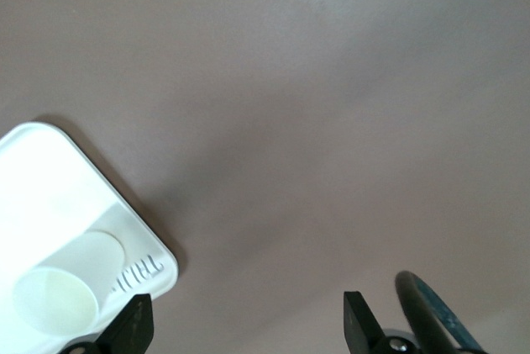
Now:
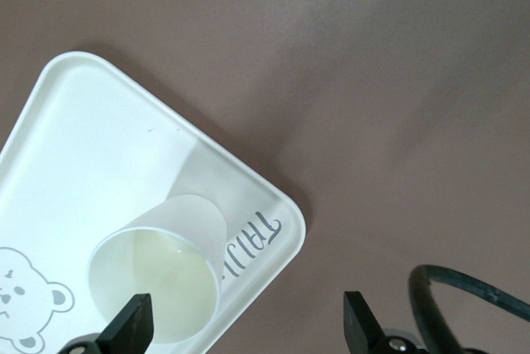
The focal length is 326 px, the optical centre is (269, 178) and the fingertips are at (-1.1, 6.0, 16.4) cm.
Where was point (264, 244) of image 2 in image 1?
[148, 276]
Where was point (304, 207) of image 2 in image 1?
[181, 261]
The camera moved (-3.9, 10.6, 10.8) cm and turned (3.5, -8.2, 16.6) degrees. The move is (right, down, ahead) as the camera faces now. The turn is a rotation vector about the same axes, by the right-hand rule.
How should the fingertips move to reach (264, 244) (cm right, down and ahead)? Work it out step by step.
In image 1: (148, 276)
Lens distortion: small
Without the rotation = (148, 276) rotated by (-3.5, 8.2, -16.6) degrees = (231, 318)
Parallax in y = 318 − 244 = 74 px
Pixels from centre = 318 − 178 = 140 px
Depth = (focal length × move down − pixels from centre × move ahead) / parallax = (326 × 10.6 − 140 × 10.8) / 74 = (3455.6 − 1512) / 74 = 1943.6 / 74 = 26.3 cm
Right of the camera = (x − centre x) × depth / focal length = (264 − 269) × 26.3 / 326 = -0.4 cm
Down from the camera = (y − centre y) × depth / focal length = (244 − 178) × 26.3 / 326 = 5.3 cm
Offset = (right, down, depth) − fingertips = (-0.4, 5.3, 26.3) − (-1.1, 6.0, 16.4) = (0.7, -0.7, 9.9) cm
Would closing now pinch that exact spot? no
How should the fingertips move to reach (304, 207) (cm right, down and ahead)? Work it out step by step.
In image 1: (181, 261)
Lens distortion: small
Without the rotation = (181, 261) rotated by (-3.5, 8.2, -16.6) degrees = (258, 295)
Parallax in y = 295 − 207 = 88 px
Pixels from centre = 295 − 178 = 117 px
Depth = (focal length × move down − pixels from centre × move ahead) / parallax = (326 × 10.6 − 117 × 10.8) / 88 = (3455.6 − 1263.6) / 88 = 2192 / 88 = 24.9 cm
Right of the camera = (x − centre x) × depth / focal length = (304 − 269) × 24.9 / 326 = 2.7 cm
Down from the camera = (y − centre y) × depth / focal length = (207 − 178) × 24.9 / 326 = 2.2 cm
Offset = (right, down, depth) − fingertips = (2.7, 2.2, 24.9) − (-1.1, 6.0, 16.4) = (3.8, -3.8, 8.5) cm
Would closing now pinch that exact spot? no
